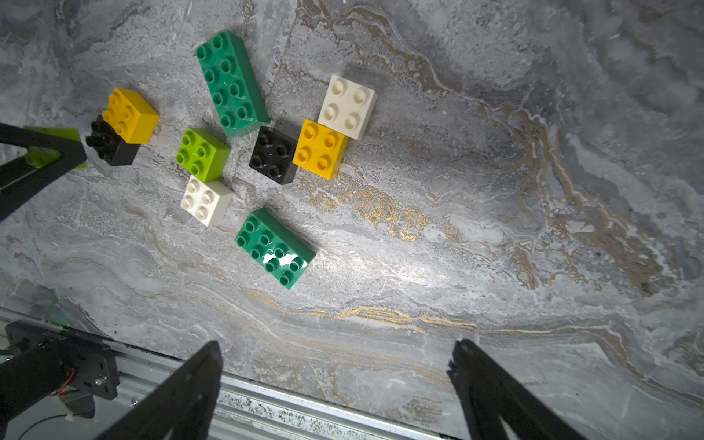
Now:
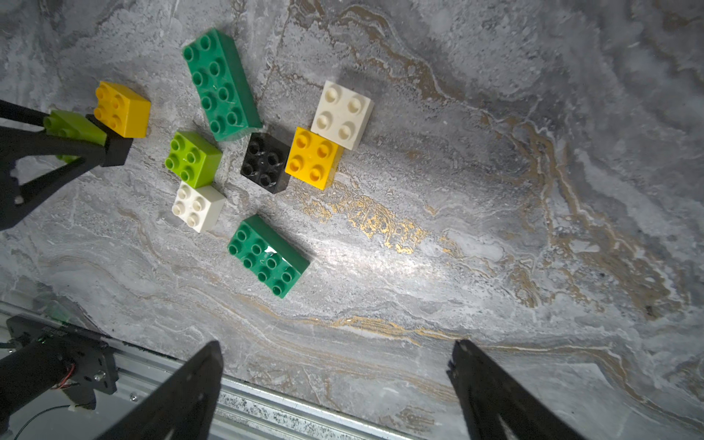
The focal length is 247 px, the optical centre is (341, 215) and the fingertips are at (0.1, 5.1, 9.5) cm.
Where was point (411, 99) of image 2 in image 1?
[412, 92]
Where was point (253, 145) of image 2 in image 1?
[262, 138]
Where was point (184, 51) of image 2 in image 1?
[196, 51]
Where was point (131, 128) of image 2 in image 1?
[137, 135]
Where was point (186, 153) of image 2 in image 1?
[197, 147]
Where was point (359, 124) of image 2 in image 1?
[364, 114]
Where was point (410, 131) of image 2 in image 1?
[411, 121]
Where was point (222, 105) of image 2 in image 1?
[233, 100]
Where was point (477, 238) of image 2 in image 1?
[478, 223]
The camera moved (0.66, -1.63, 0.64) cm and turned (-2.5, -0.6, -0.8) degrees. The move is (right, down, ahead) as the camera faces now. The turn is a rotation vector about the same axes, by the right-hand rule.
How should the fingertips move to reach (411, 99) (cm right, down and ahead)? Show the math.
Same point in image 1: (412, 92)
Lens distortion: small
Corrected for the turn = (412, 92) rotated by (2.5, 0.6, 0.8) degrees = (418, 79)
Shift in y = 79 - 99 = -20 px
Pixels from centre = 79 - 215 = -136 px
Depth = (focal length * move down - pixels from centre * move ahead) / shift = (247 * (-1.63) - (-136) * 0.64) / (-20) = (-402.61 - (-87.04)) / (-20) = -315.57 / (-20) = 15.8 cm
Right of the camera ~ 4.5 cm
Down from the camera ~ -6.9 cm
From the fingertips = (right, down, depth) - fingertips = (4.5, -6.9, 15.8) - (0.1, 5.1, 9.5) = (4.4, -12.0, 6.3) cm
Between the fingers? no
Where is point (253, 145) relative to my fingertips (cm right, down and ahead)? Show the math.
Same point in image 1: (262, 138)
Lens distortion: small
Corrected for the turn = (262, 138) rotated by (2.5, 0.6, 0.8) degrees = (265, 125)
Shift in y = 125 - 145 = -20 px
Pixels from centre = 125 - 215 = -90 px
Depth = (focal length * move down - pixels from centre * move ahead) / shift = (247 * (-1.63) - (-90) * 0.64) / (-20) = (-402.61 - (-57.6)) / (-20) = -345.01 / (-20) = 17.3 cm
Right of the camera ~ -6.2 cm
Down from the camera ~ -4.5 cm
From the fingertips = (right, down, depth) - fingertips = (-6.2, -4.5, 17.3) - (0.1, 5.1, 9.5) = (-6.3, -9.6, 7.8) cm
Between the fingers? no
